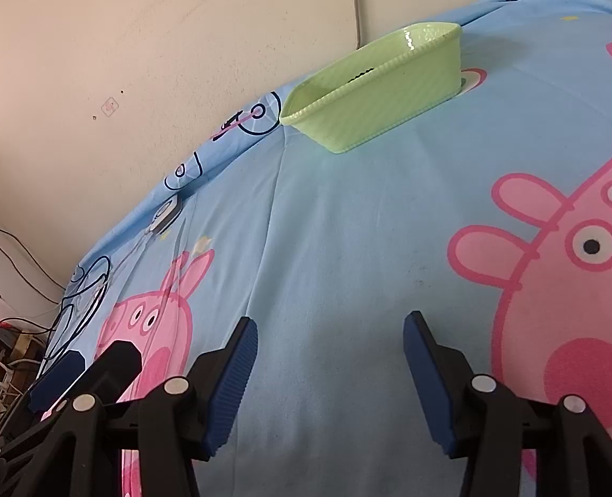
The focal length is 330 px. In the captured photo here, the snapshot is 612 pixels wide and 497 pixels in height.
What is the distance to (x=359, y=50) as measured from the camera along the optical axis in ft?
1.101

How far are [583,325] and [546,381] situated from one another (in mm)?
24

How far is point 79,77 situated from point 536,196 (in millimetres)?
617

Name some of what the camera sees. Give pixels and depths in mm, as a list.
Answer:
- tray [379,103]: 230 mm

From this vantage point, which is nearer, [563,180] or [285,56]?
[563,180]

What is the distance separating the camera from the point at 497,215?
13.1cm

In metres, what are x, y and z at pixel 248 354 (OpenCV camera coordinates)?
(-0.022, 0.039, 0.115)

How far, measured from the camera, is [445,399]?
0.234ft

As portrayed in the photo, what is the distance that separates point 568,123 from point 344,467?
0.209 m

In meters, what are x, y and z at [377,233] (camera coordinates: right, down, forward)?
(0.039, -0.008, 0.174)

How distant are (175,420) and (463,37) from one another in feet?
1.451

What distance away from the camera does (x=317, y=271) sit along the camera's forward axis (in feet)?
0.601

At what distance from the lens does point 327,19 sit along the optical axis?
0.362 m

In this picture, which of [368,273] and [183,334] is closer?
[368,273]

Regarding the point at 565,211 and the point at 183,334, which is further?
the point at 183,334

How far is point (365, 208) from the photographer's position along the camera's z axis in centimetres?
19.5

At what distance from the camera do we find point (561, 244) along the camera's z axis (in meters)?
0.101

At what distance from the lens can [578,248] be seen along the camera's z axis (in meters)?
0.094
